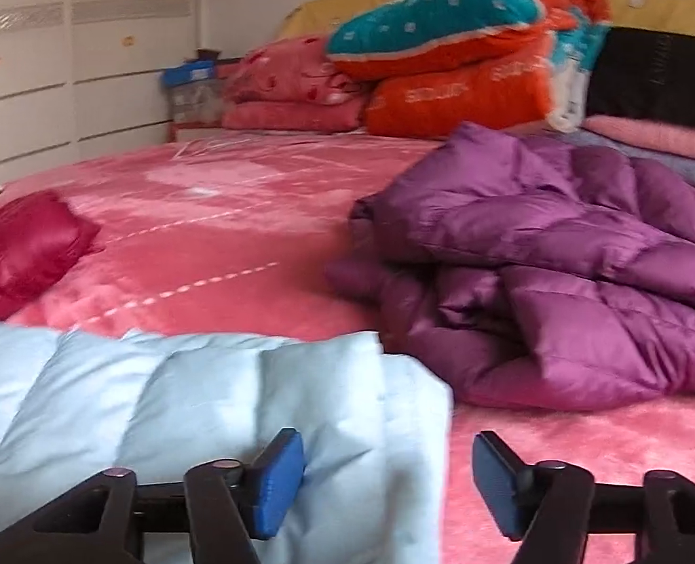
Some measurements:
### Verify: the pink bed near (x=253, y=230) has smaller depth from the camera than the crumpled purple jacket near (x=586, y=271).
no

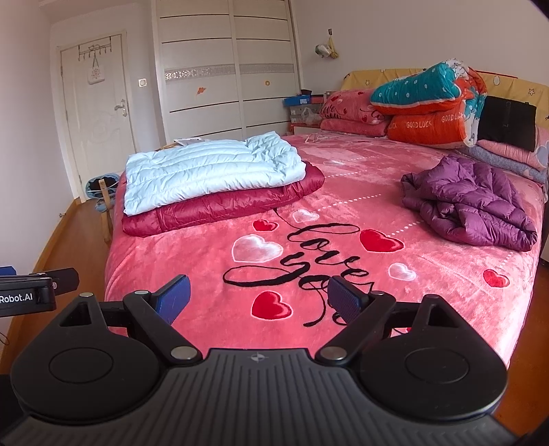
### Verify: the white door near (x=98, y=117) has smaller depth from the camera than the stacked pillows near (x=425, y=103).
no

